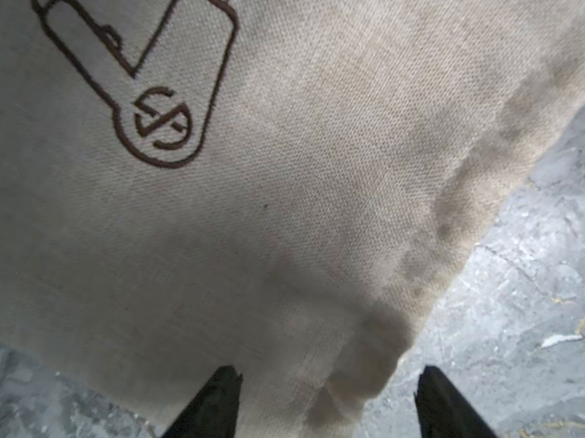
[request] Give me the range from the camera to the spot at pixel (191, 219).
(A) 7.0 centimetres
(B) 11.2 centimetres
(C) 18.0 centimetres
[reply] (B) 11.2 centimetres
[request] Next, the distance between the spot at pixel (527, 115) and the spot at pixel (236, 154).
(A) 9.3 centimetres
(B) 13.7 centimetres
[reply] (A) 9.3 centimetres
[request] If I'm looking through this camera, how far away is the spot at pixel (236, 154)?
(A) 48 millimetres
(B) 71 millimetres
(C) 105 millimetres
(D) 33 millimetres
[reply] (C) 105 millimetres
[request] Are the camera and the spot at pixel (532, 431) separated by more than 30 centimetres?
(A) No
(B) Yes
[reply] (A) No
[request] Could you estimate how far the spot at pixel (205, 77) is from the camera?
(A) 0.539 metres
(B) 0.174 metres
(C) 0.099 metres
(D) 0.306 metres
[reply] (C) 0.099 metres
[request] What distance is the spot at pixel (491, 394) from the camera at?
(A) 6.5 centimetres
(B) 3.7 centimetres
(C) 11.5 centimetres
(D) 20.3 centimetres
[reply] (C) 11.5 centimetres
